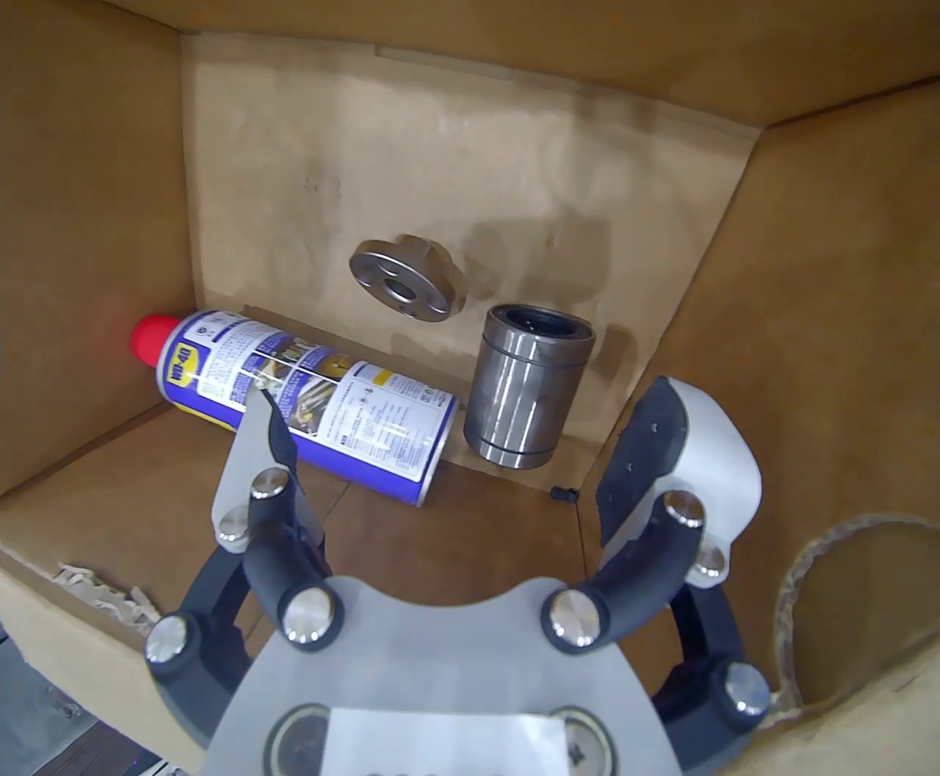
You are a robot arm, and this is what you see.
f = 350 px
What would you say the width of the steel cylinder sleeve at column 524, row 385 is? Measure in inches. 1.9
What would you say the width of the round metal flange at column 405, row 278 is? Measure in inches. 1.6
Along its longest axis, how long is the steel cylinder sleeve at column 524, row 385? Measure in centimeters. 8.2
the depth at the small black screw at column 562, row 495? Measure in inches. 9.2
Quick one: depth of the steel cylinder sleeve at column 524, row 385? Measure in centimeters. 15.7
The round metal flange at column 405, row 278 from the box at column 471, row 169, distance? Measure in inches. 2.5
